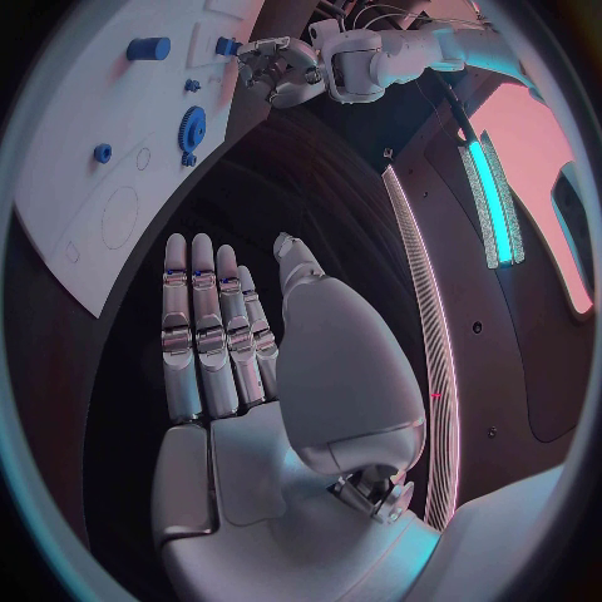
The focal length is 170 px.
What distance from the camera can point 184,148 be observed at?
7.23 inches

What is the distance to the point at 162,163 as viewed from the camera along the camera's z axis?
0.161 meters

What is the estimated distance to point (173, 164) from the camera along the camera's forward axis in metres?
0.187

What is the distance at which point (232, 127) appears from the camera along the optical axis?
352mm
